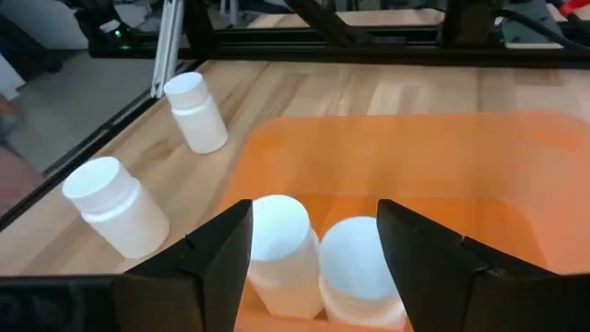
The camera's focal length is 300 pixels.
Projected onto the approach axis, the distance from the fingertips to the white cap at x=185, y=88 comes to 169 mm.
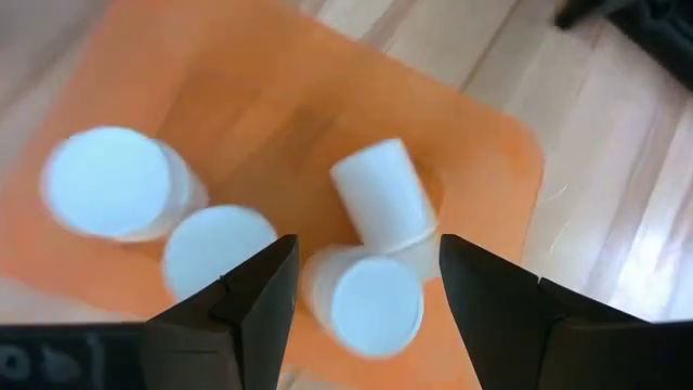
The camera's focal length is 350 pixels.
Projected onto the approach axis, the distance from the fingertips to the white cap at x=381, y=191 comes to 63 mm.
